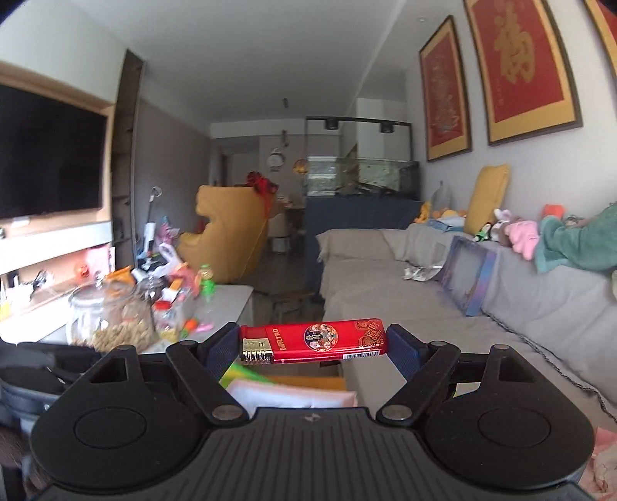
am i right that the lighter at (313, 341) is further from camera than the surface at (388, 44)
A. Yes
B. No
B.
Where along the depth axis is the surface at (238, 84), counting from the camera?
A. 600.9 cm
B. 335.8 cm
B.
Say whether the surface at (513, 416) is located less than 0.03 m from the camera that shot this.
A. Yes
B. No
B.
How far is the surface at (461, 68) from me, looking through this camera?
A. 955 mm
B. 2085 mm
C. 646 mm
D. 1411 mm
D.
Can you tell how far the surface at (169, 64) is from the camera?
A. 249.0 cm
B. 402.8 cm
A.
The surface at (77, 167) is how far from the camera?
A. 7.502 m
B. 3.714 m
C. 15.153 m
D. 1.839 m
D.
